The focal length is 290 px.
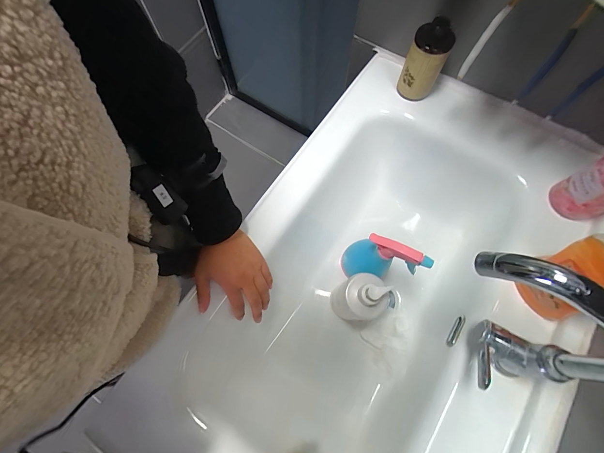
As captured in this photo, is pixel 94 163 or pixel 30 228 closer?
pixel 30 228

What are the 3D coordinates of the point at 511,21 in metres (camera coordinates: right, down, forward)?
(0.256, -0.250, 0.354)

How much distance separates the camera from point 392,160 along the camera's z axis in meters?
0.590

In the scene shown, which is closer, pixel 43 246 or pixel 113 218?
pixel 43 246

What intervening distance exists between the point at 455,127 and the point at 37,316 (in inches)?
24.75

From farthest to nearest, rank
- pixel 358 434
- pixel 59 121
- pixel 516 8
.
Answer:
1. pixel 358 434
2. pixel 516 8
3. pixel 59 121

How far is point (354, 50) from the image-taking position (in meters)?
0.680

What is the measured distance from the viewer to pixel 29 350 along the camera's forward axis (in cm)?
15.4

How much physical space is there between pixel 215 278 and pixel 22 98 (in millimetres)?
319

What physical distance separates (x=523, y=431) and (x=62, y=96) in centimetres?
58.0

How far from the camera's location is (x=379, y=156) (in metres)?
0.595

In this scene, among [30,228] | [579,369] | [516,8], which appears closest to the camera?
[30,228]

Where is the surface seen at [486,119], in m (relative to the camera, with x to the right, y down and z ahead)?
(0.340, -0.197, 0.535)

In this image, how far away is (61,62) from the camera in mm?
149

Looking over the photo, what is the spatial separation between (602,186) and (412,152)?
277mm

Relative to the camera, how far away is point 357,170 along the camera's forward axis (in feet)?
2.025

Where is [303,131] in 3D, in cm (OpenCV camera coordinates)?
(0.6, -46.2, 141.0)

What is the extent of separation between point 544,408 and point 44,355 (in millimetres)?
532

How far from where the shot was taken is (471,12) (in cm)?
42.8

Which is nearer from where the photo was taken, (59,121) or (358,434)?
(59,121)

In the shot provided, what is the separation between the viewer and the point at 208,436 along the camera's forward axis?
39.2cm

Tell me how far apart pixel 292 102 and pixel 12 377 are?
4.108ft

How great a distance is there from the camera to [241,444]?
0.396 metres
